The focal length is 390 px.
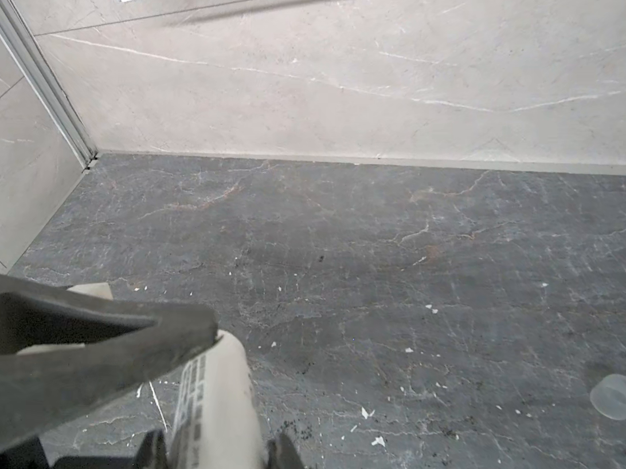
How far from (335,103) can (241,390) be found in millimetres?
523

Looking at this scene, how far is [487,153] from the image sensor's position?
1.901ft

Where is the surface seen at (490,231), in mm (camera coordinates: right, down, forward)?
(193, -4, 505)

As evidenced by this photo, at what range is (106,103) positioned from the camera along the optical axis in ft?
2.205

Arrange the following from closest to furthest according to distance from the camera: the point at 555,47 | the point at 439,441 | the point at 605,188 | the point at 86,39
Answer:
1. the point at 439,441
2. the point at 555,47
3. the point at 605,188
4. the point at 86,39

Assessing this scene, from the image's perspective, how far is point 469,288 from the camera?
0.459 m

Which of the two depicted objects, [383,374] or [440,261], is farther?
[440,261]

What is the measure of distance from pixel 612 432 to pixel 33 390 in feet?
1.417

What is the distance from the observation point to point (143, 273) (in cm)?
51.7

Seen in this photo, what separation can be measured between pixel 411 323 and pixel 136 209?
45.1cm

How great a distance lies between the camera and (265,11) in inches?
19.85

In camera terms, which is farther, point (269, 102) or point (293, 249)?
point (269, 102)

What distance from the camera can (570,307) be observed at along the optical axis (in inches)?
17.30

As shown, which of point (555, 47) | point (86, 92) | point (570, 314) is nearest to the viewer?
point (570, 314)

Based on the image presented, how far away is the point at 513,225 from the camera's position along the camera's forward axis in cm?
50.6

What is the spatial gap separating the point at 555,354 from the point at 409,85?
1.064 ft

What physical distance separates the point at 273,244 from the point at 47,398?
46.0 cm

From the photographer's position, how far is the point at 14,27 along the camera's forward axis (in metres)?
0.572

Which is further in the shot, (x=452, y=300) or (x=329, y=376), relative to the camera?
(x=452, y=300)

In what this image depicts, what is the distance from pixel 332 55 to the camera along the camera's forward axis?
530 millimetres

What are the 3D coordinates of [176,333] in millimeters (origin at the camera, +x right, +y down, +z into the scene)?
(-34, 23, 91)

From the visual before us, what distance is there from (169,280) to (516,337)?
39.5 cm

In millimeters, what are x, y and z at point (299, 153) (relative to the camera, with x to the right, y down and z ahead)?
(-31, -124, 639)
